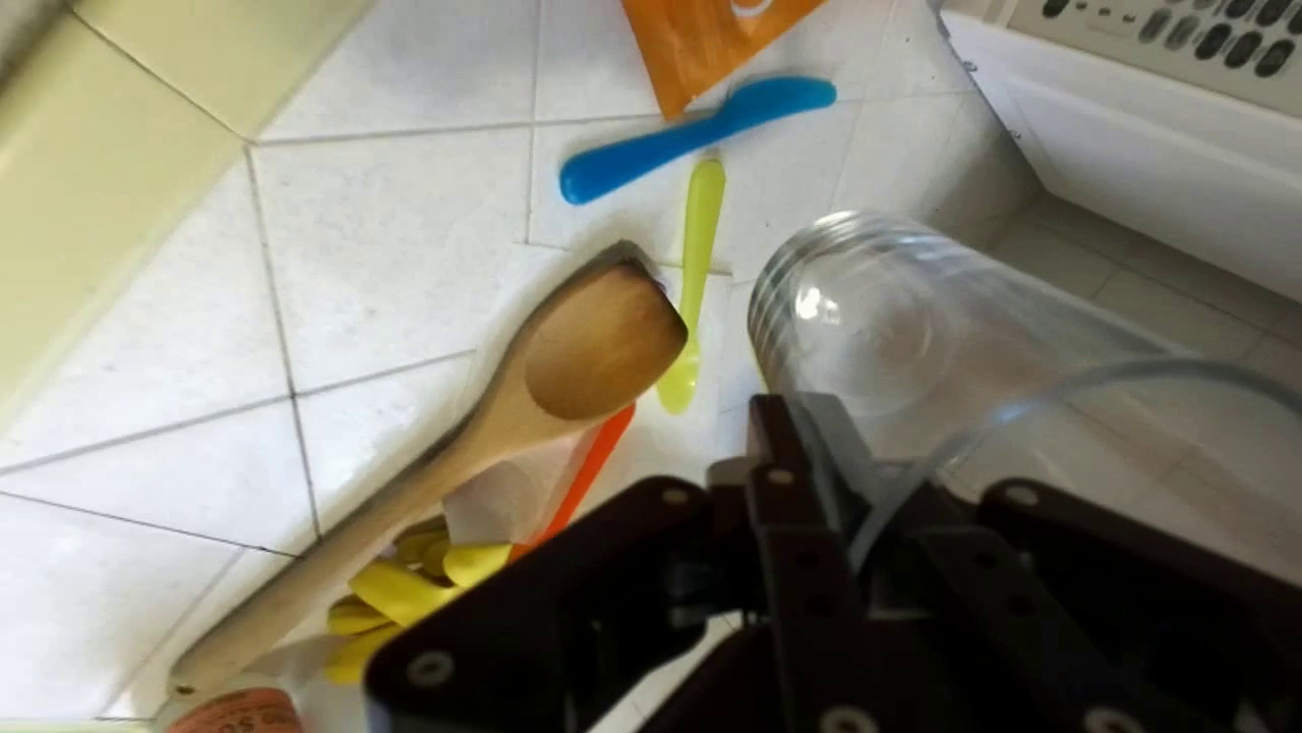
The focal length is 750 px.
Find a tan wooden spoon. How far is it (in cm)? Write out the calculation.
Pixel: (598, 342)
Opposite edges: (171, 689), (660, 291)
Apparent size = √((660 - 171)² + (689 - 291)²) = 630 px
Real size ≈ 30.7 cm
Depth = focal length · real size / apparent size = 750 · 30.7 / 630 = 36.5 cm
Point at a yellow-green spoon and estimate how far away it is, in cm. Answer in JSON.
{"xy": [694, 278], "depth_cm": 41.4}
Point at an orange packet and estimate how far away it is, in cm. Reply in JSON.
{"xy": [703, 37], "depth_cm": 31.9}
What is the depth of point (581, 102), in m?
0.317
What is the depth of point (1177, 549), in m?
0.106
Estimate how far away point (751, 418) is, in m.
0.161
